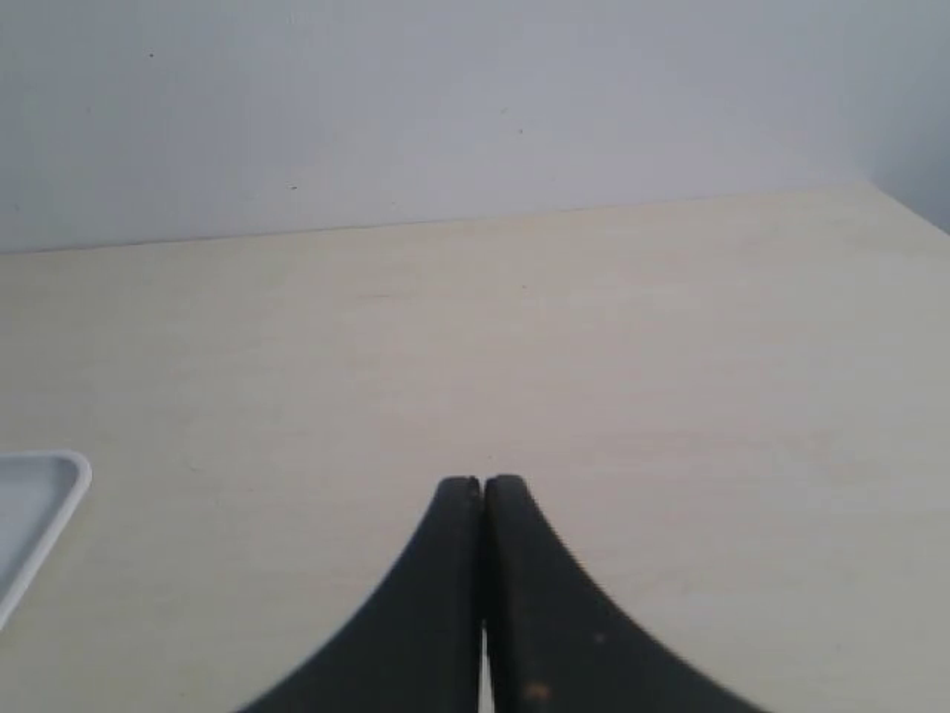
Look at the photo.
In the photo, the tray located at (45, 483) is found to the left of the gripper.
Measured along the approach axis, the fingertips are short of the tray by 251 millimeters.
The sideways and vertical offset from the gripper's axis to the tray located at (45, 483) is 233 millimeters to the left and 149 millimeters down.
